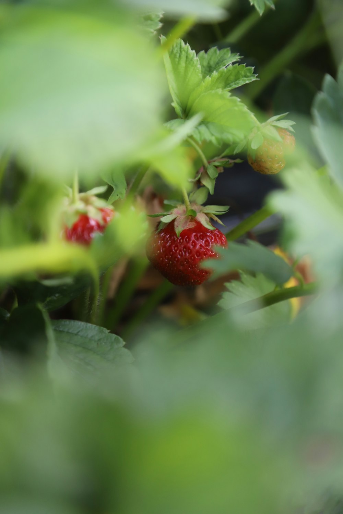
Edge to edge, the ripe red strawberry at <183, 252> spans 0.030m.
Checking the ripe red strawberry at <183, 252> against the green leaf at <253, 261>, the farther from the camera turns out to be the ripe red strawberry.
